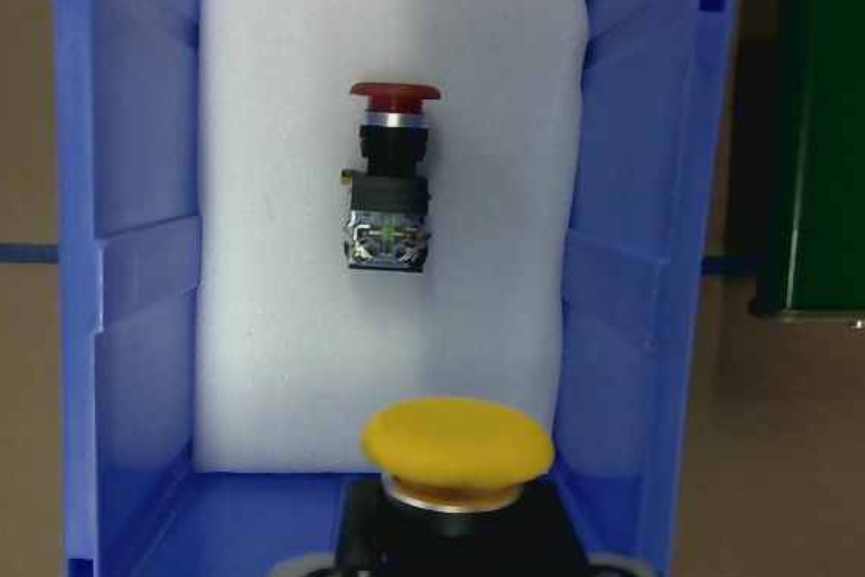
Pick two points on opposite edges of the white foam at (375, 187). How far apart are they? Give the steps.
Real size ~ 16.9 cm
Opposite edges: (201, 183), (570, 192)
Size in the image = sqrt((570 - 201)**2 + (192 - 183)**2) = 369 px
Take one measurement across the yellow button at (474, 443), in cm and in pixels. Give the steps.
Real size ~ 3.8 cm
Opposite edges: (362, 443), (551, 443)
Size in the image = 551 - 362 = 189 px
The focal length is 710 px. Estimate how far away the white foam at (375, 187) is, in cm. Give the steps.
Distance = focal length * real size / size in the image = 710 * 16.9 / 369 = 32.5 cm
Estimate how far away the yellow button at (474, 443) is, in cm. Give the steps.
Distance = focal length * real size / size in the image = 710 * 3.8 / 189 = 14.3 cm
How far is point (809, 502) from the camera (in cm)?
38.6
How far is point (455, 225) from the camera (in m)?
0.330
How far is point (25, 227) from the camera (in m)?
0.352
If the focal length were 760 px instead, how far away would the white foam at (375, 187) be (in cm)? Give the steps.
Distance = focal length * real size / size in the image = 760 * 16.9 / 369 = 34.8 cm
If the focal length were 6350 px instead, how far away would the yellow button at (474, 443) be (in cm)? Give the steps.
Distance = focal length * real size / size in the image = 6350 * 3.8 / 189 = 127.7 cm
